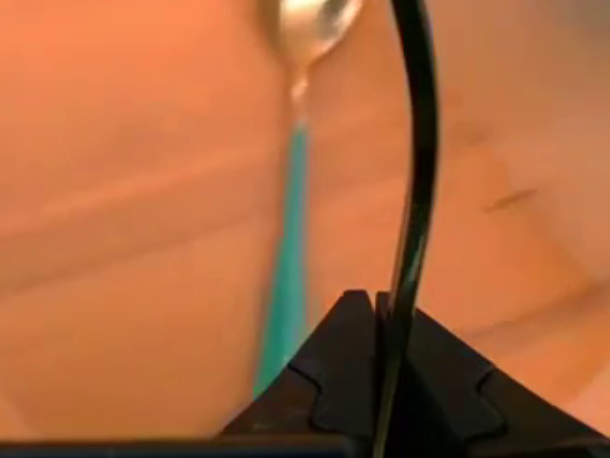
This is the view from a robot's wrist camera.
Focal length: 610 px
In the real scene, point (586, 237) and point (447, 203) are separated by 54mm, point to point.
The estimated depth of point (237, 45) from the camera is 187mm.
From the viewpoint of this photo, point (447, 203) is 198mm away.
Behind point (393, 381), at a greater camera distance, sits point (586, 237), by 125mm.
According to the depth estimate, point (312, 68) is 193mm from the camera.
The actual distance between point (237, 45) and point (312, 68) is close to 25mm.
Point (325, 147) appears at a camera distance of 189mm.
